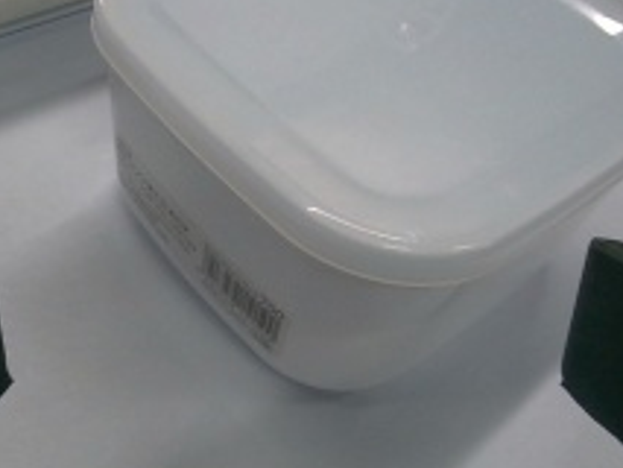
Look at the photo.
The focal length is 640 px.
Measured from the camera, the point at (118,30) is 13.5 cm away.
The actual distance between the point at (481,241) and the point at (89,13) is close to 19.6 cm.
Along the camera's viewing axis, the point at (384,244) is 10.8 cm out.
